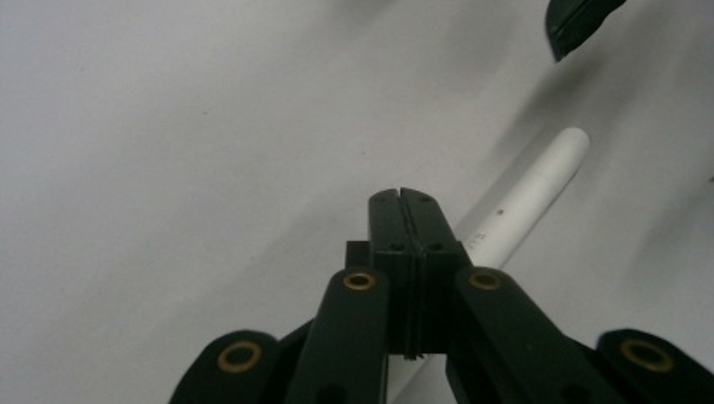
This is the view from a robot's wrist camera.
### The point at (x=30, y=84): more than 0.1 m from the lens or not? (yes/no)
Yes.

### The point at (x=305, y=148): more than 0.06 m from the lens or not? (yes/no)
Yes.

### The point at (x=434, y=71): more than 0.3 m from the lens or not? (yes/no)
No.

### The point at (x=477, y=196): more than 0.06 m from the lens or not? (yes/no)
Yes.

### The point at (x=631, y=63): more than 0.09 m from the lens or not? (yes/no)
Yes.

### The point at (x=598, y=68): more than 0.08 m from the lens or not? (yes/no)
Yes.

